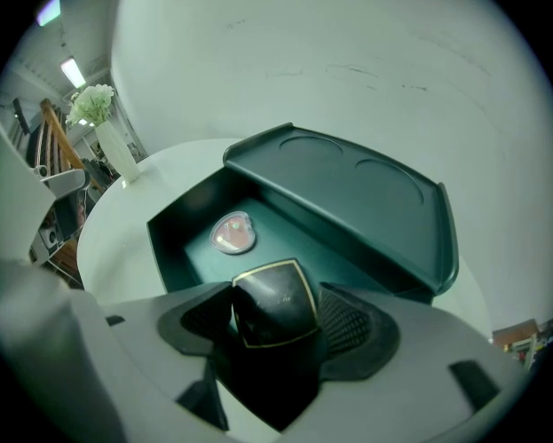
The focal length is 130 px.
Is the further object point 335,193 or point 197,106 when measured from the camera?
point 197,106

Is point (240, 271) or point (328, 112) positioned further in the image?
point (328, 112)

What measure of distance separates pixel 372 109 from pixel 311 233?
0.24 meters

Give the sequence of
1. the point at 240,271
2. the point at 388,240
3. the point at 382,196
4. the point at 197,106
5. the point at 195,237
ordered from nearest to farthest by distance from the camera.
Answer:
1. the point at 388,240
2. the point at 382,196
3. the point at 240,271
4. the point at 195,237
5. the point at 197,106

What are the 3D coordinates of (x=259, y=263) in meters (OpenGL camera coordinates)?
(-0.018, -0.044, -0.137)

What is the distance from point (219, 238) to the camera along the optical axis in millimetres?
152

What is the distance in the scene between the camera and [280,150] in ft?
0.51

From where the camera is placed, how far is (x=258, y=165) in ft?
0.45

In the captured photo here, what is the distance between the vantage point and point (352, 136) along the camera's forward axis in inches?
8.37

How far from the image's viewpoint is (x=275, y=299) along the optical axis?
0.09 m

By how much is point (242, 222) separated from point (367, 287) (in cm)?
15.3

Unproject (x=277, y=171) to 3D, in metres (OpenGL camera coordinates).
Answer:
(0.001, 0.050, -0.129)

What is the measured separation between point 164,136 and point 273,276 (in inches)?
48.31

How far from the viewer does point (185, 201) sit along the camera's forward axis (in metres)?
0.14

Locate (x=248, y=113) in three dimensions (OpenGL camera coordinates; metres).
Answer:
(-0.073, 0.292, -0.297)

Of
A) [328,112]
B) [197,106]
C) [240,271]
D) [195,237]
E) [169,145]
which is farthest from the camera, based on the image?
[169,145]

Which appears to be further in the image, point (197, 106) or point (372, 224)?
point (197, 106)

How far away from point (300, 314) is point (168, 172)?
0.42 m

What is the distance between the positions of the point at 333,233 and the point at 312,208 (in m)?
0.04

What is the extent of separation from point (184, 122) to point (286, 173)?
71.5 cm

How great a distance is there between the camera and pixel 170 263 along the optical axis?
0.364 feet

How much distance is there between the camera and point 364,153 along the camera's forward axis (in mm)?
142

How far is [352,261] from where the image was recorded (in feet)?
0.40
